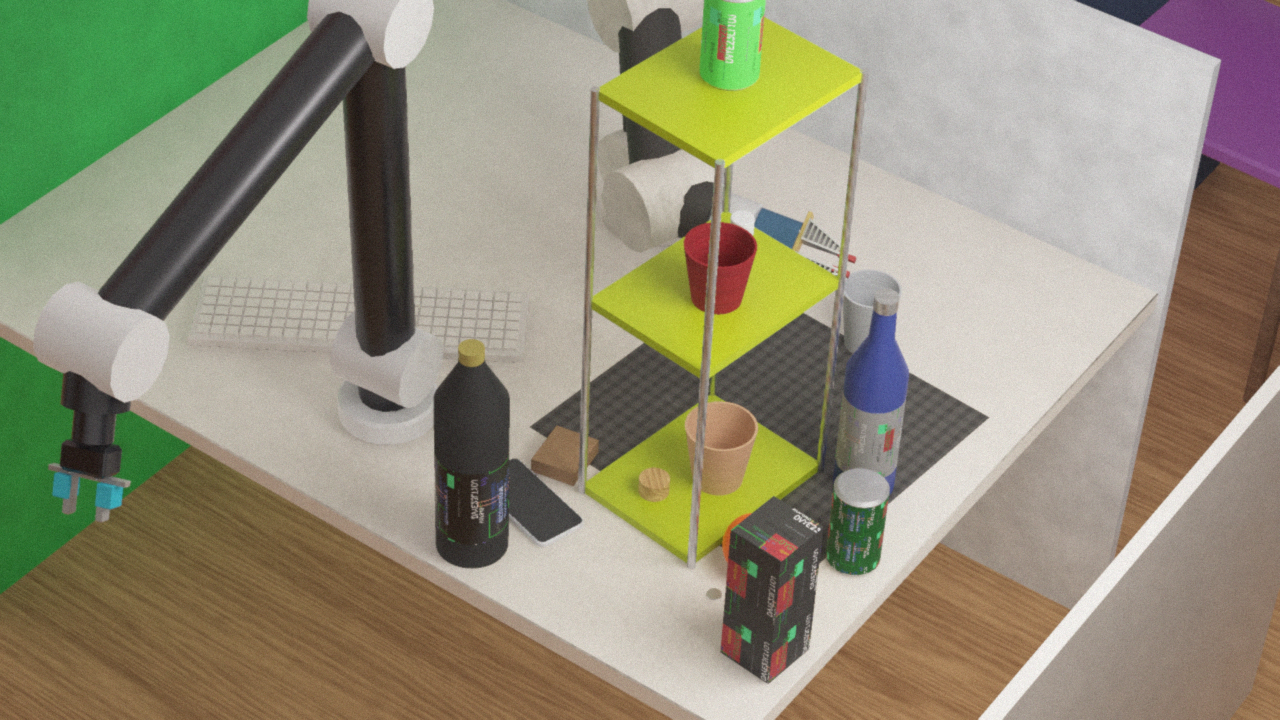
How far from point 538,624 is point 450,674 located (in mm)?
821

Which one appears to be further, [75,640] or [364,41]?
[75,640]

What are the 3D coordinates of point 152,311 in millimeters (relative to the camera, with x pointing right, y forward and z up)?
(-514, 2905, 51)

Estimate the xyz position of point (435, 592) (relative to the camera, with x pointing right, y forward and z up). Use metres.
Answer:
(-0.307, 4.132, -0.349)

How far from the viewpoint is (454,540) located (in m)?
3.257

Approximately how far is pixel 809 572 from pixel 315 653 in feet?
3.803

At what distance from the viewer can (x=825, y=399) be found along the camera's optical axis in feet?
10.992

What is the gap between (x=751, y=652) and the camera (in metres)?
3.151

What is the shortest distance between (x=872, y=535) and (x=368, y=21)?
84.6cm

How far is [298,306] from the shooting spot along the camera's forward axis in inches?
142.01

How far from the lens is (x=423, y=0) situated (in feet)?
10.037

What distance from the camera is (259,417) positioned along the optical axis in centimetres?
346.8

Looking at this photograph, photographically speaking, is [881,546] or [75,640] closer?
[881,546]

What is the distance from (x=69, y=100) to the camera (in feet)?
12.301

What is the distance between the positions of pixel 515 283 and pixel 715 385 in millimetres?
348

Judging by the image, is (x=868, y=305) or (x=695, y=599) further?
(x=868, y=305)

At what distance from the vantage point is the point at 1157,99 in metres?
3.551
